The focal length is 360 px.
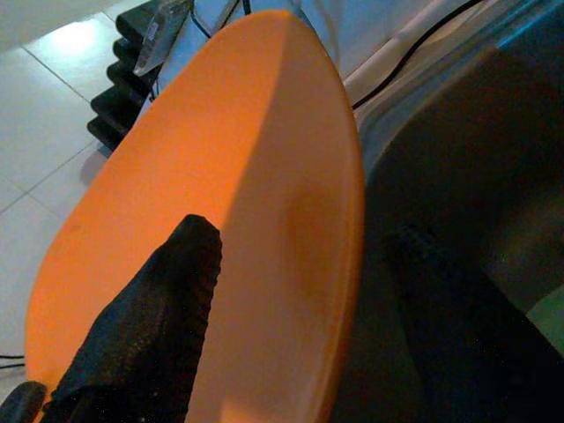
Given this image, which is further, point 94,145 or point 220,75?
point 94,145

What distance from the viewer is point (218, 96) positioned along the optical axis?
182 millimetres

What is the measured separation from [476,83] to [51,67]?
1027 mm

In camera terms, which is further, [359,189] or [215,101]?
[215,101]

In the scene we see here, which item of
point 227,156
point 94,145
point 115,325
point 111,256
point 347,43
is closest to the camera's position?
point 115,325

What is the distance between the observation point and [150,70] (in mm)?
535

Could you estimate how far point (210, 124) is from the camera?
0.189 meters

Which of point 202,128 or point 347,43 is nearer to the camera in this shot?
point 202,128

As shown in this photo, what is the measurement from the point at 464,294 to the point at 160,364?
2.33 inches

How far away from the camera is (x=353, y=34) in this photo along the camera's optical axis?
0.393m

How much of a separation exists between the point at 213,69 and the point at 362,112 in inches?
10.31

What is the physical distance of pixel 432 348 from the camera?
0.069m

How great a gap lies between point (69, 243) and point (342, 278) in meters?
0.216

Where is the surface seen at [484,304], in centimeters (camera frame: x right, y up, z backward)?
(3.9, -2.0, -6.7)

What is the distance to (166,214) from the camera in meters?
0.192

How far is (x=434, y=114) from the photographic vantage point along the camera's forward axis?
0.290m

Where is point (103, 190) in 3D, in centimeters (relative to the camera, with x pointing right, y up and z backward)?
(-12.0, 0.8, -23.2)

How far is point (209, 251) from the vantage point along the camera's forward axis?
0.087m

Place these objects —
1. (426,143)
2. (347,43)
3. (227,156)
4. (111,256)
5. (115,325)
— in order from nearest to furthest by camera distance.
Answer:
(115,325), (227,156), (111,256), (426,143), (347,43)

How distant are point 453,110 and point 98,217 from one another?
282 millimetres

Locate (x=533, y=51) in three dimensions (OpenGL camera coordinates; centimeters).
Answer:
(18.2, 10.9, -25.1)

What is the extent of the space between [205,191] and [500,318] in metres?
0.147

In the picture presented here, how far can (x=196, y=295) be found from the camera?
74 millimetres
